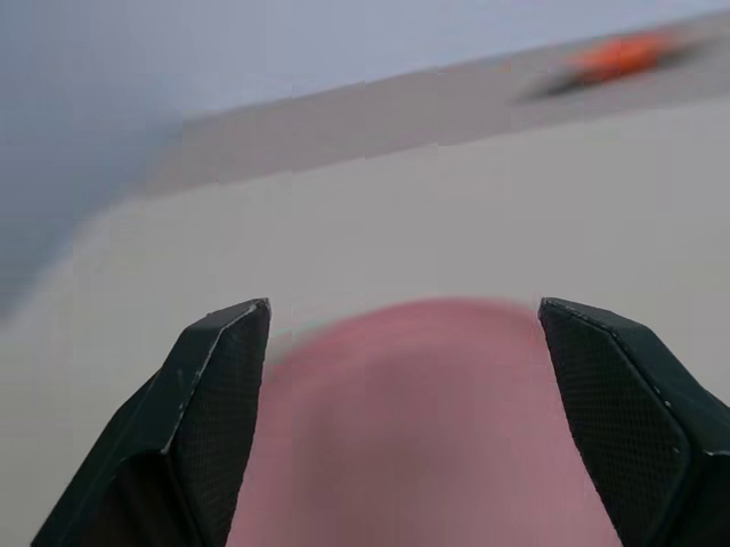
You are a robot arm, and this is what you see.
<question>What distance separates pixel (144, 414) from the camera?
A) 0.061 m B) 0.030 m C) 0.126 m</question>
<answer>A</answer>
<question>depth from camera for pixel (444, 359)
A) 0.213 m B) 0.421 m</question>
<answer>A</answer>
<question>What distance is pixel (345, 378) from the camera at?
A) 0.445 m B) 0.918 m C) 0.216 m</question>
<answer>C</answer>
<question>What's the depth to pixel (402, 149)?
A) 0.284 m B) 0.136 m C) 0.197 m D) 0.410 m</question>
<answer>D</answer>
<question>What's the depth of pixel (650, 483) in this frame?
A) 0.101 m B) 0.064 m</question>
<answer>B</answer>
